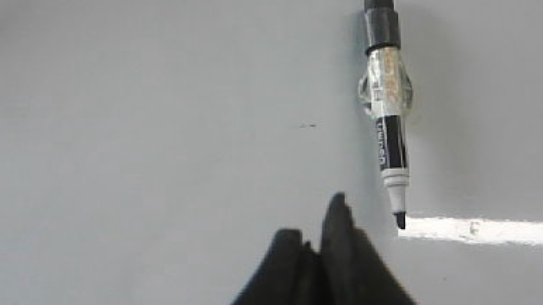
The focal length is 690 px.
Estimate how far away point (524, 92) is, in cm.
38.7
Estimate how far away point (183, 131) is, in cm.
39.0
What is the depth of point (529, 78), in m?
0.39
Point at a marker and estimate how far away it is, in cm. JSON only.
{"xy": [383, 103], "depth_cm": 36.3}
